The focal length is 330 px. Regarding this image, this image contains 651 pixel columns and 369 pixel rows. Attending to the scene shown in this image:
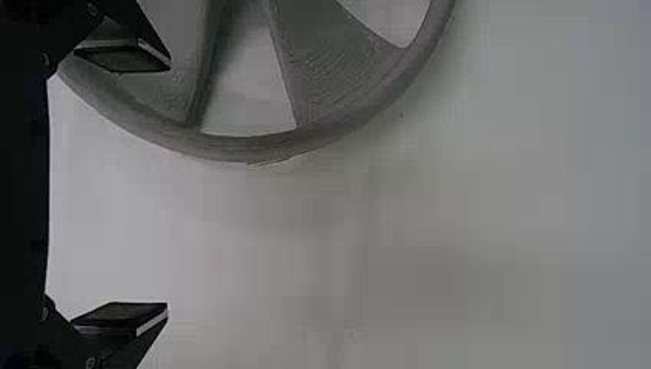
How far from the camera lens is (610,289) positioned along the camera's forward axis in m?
0.264

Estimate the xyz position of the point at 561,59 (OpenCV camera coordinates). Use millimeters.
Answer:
(186, -102, 260)

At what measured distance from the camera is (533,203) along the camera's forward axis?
26.0 centimetres

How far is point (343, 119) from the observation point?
0.710ft

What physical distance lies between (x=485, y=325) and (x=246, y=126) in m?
0.242

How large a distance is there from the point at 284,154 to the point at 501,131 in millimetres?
171

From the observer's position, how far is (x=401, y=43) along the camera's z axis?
9.72 inches

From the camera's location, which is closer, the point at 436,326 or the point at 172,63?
the point at 172,63

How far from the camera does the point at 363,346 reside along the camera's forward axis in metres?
0.256

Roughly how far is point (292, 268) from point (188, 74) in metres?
0.160

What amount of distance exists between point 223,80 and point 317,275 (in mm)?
164

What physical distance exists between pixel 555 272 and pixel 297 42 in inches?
10.53

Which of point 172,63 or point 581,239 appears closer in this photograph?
point 172,63

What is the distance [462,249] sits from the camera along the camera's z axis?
258 mm

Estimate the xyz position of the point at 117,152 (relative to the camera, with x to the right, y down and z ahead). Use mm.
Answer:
(-160, -26, 251)

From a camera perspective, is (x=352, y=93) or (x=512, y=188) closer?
(x=352, y=93)

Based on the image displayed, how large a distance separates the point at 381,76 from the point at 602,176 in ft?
0.645

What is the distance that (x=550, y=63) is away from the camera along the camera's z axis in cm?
26.0

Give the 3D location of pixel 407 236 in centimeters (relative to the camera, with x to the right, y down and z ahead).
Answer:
(6.2, 3.7, 25.7)

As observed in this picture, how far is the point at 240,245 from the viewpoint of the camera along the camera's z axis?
0.829ft

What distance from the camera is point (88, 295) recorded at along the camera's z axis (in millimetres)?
250
